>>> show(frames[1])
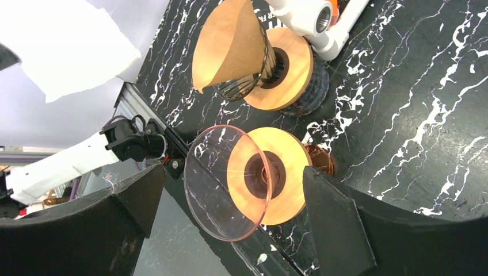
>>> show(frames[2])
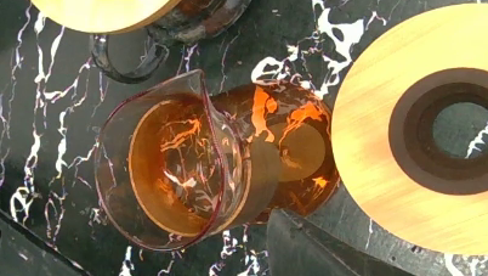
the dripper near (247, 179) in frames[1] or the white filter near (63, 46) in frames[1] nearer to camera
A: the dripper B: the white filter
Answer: B
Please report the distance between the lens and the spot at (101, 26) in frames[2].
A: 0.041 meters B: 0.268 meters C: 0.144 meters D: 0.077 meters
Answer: B
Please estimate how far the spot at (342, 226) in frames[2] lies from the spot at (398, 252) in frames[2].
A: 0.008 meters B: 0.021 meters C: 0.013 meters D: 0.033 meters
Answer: D
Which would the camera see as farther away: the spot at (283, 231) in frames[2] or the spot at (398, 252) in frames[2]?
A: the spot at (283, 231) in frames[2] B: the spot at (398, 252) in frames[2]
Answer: B
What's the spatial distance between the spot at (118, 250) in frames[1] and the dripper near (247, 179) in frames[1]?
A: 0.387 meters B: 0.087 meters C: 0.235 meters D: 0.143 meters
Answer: C
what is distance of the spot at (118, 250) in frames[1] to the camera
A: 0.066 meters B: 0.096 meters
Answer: B
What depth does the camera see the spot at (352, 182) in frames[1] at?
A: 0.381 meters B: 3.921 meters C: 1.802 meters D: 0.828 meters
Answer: A
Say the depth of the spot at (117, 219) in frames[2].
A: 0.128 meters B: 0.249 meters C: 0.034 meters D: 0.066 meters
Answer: B
